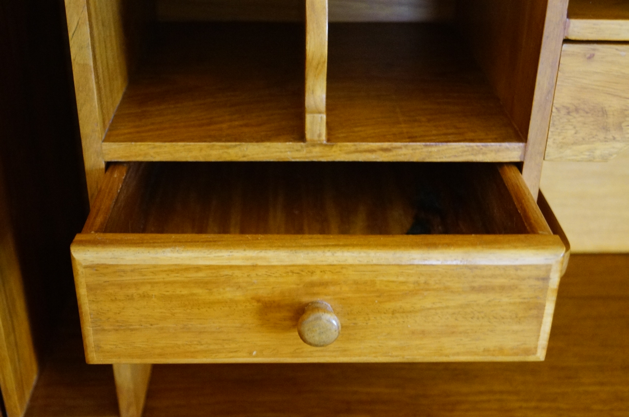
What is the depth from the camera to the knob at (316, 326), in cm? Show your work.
Edge pixels: (318, 300), (318, 346)
Real size across the view ≈ 3.2 cm
Size in the image = 346 - 300 = 46 px
Focal length ≈ 780 px
Depth = focal length · real size / size in the image = 780 · 3.2 / 46 = 54.3 cm
